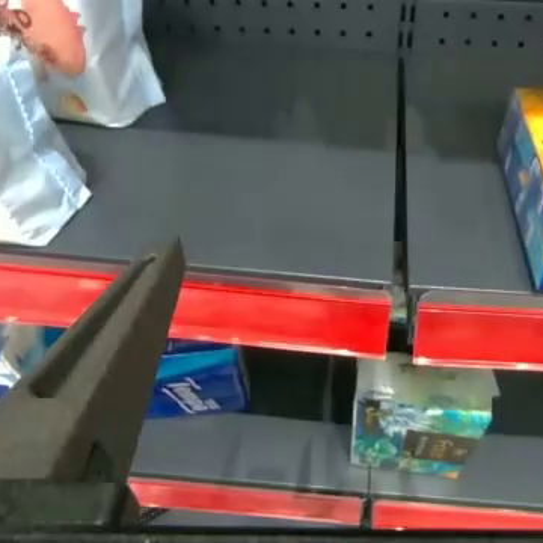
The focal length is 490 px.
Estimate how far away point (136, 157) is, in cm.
36.2
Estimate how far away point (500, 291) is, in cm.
27.8
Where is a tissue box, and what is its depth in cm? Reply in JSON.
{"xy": [423, 406], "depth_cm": 46.6}
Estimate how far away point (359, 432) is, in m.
0.534
